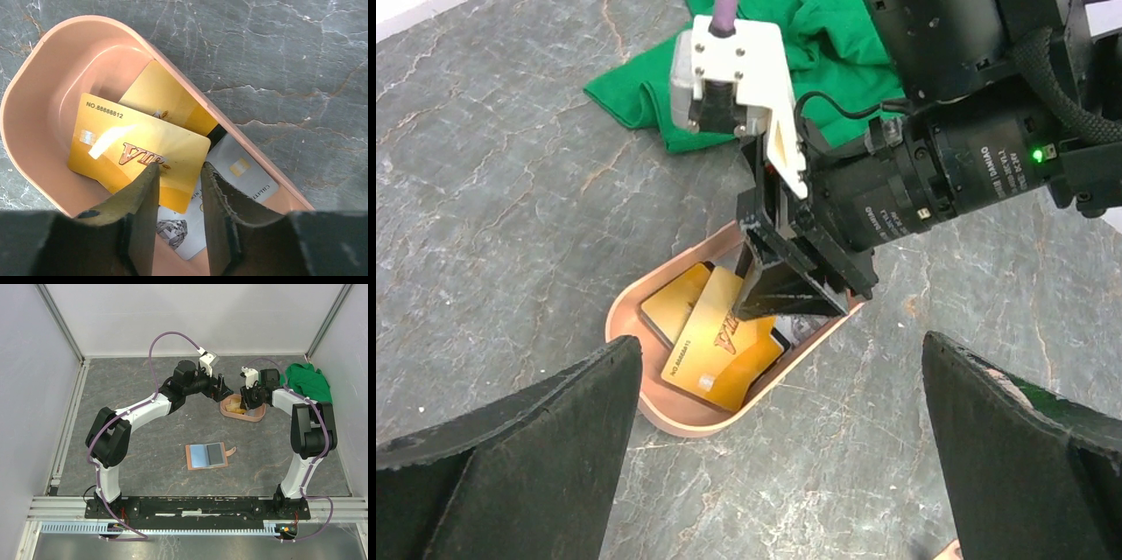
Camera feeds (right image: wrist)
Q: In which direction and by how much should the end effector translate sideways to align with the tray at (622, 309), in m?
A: Left 0.10 m.
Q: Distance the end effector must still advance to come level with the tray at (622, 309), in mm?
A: 102 mm.
